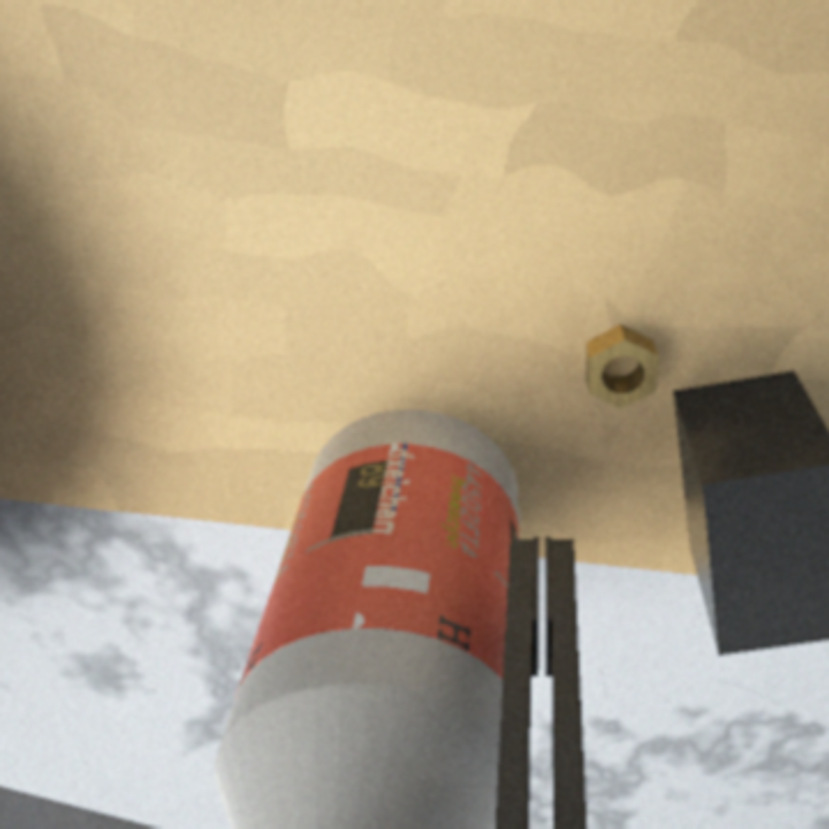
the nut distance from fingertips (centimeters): 5.6
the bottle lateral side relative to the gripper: left
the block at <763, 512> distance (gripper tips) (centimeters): 5.0
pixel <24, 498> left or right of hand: left
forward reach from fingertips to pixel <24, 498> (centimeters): 5.0
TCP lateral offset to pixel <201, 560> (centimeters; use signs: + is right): -9.6
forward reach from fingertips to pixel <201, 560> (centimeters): 5.4
